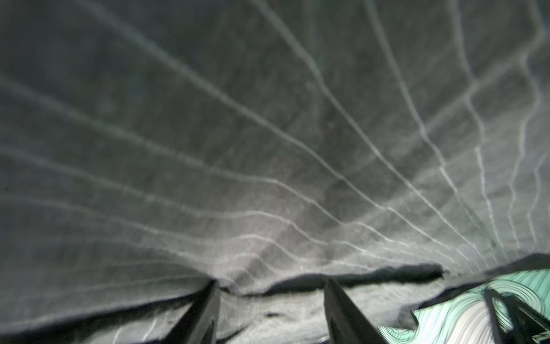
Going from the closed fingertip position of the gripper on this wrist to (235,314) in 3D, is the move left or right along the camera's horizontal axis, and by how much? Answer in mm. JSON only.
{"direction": "left", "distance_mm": 21}

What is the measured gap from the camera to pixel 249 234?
0.247 ft

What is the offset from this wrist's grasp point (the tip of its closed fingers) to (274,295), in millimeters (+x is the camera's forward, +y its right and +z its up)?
(29, 3, -20)

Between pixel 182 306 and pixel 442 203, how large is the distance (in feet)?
0.425

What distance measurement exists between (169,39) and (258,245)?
0.237 ft

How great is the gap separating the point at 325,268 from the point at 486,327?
832mm

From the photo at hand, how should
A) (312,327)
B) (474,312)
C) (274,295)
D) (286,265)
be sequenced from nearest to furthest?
(286,265) < (274,295) < (312,327) < (474,312)

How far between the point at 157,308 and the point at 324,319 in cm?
17.2

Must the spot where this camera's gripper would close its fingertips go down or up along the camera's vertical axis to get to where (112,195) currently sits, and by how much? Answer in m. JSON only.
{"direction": "up", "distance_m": 0.047}

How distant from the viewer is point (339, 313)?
7.3 centimetres

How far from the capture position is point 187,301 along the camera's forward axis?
0.087 metres

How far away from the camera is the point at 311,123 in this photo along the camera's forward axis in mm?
45

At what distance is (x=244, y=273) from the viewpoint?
94mm

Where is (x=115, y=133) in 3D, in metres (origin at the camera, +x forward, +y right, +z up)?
(0.036, -0.029, 0.008)

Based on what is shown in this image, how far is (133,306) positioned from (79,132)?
0.234 feet

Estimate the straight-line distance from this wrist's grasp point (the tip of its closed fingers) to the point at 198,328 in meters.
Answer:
0.038

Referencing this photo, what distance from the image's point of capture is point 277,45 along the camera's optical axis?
3.4 centimetres

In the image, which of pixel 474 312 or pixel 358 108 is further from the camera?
pixel 474 312

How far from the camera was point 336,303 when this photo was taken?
0.076 m

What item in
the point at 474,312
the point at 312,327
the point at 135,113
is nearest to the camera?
the point at 135,113

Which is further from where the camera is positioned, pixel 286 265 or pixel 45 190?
pixel 286 265

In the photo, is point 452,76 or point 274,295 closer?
point 452,76

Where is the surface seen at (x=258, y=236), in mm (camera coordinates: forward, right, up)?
(78, -5, -23)

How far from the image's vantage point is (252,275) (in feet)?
0.320

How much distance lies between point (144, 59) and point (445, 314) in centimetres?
95.1

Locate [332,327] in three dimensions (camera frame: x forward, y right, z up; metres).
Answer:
(0.083, 0.026, -0.061)

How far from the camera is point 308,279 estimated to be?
0.400 ft
